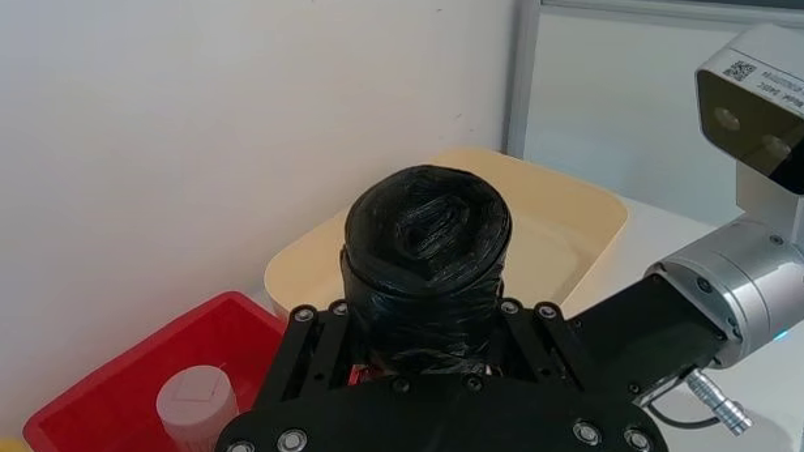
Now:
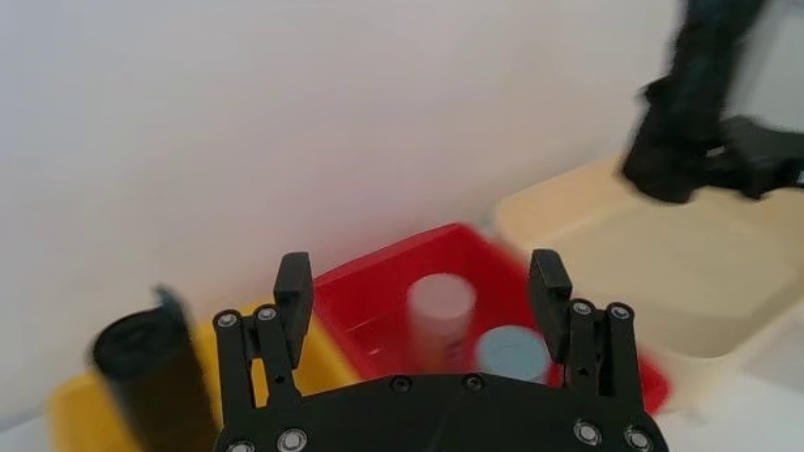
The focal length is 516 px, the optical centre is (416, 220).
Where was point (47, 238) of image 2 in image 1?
out of view
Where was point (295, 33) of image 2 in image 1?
out of view
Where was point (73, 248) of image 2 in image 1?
out of view
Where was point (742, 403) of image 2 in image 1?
hidden
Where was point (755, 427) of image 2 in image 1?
hidden
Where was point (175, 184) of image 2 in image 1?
out of view
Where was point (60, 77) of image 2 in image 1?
out of view
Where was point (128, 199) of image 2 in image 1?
out of view
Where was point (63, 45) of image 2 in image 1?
out of view
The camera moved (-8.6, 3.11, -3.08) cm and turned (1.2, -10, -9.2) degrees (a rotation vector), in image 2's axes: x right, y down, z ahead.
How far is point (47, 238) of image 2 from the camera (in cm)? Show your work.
Match in image 1: out of view, so can't triangulate
Depth ≈ 32.6 cm
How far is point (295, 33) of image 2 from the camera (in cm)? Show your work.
Match in image 1: out of view, so can't triangulate
Depth ≈ 34.3 cm
